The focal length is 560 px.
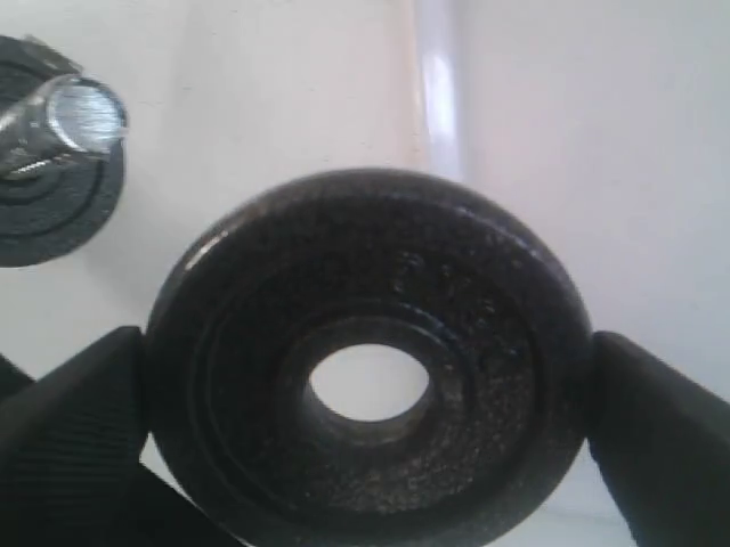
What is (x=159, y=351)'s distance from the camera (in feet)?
0.322

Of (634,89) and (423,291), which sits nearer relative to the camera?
(423,291)

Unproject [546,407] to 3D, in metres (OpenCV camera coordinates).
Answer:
(0.033, 0.029, 0.102)

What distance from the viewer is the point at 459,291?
97 millimetres

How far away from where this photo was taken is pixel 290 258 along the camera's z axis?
0.309ft

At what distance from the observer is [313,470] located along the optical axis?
104 mm

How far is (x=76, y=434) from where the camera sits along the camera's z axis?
82 mm

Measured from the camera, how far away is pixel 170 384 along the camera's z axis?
9.9 centimetres

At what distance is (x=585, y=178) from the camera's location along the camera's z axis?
9.44 inches

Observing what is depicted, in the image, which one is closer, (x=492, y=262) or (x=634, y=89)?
(x=492, y=262)

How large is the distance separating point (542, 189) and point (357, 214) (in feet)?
0.566

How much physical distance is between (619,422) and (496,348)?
0.023 m

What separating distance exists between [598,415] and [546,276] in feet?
0.093

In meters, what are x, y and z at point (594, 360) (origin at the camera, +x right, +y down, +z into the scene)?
(0.042, 0.021, 0.102)

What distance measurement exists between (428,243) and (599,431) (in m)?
0.047

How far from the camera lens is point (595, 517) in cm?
25.0

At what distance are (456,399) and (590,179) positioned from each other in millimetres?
167

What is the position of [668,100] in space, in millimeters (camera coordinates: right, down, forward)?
(118, -56, 220)

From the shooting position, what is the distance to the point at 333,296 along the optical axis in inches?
3.83

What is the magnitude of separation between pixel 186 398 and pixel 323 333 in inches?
1.04

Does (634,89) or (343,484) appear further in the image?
(634,89)
